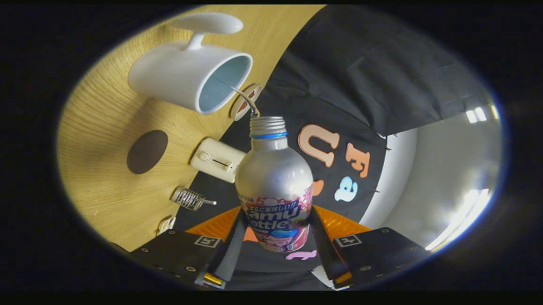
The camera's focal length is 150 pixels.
What's the straight distance from the bottle located at x=275, y=185 over to the dark coaster located at x=147, y=151 in mm?
Answer: It's about 252 mm.
ok so the bottle located at x=275, y=185 and the dark coaster located at x=147, y=151, which one is further away from the camera in this shot
Answer: It would be the dark coaster.
What is the distance between the camera and the point at x=278, y=180 in mm?
Answer: Around 103 mm.
How far away from the viewer does the point at x=311, y=77 sit in mm?
Answer: About 795 mm.
How much more depth does the point at x=309, y=101 have than the point at x=266, y=160 in mm?
Answer: It's 788 mm deeper.
